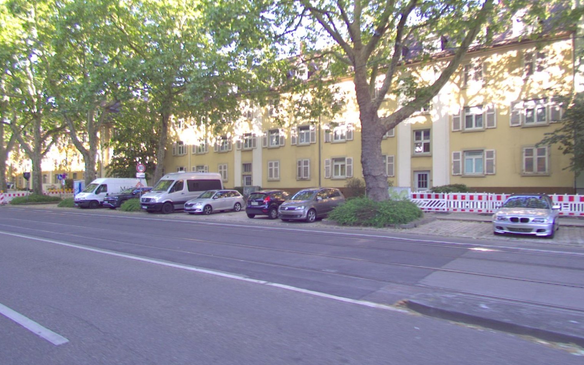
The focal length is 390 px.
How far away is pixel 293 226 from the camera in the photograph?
15.7 meters

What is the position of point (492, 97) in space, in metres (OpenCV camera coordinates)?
(12.92, -5.31, 25.22)

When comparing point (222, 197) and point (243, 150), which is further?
point (243, 150)

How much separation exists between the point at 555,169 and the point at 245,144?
83.6 ft

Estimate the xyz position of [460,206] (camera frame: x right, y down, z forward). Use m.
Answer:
(9.81, 1.36, 22.68)

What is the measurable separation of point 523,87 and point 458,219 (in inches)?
463

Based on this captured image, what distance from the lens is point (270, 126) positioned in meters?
35.9

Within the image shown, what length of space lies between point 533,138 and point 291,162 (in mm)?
18250

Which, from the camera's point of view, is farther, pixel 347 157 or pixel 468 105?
pixel 347 157

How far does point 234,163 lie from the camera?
38515 mm

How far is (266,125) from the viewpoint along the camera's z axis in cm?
3631

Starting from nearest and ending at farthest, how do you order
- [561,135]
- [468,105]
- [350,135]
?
[561,135] → [468,105] → [350,135]

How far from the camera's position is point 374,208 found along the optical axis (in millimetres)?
15798

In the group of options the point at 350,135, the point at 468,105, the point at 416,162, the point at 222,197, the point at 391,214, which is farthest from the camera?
the point at 350,135

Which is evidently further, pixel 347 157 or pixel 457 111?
pixel 347 157

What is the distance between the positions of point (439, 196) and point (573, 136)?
6.95 m

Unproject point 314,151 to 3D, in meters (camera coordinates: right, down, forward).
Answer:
(1.93, -2.61, 32.99)

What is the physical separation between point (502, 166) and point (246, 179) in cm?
2221

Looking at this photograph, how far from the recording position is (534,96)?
23.9m

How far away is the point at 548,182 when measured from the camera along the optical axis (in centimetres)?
2336

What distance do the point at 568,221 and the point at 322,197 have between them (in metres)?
10.2

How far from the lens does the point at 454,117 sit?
26.5m

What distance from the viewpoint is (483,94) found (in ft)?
83.7
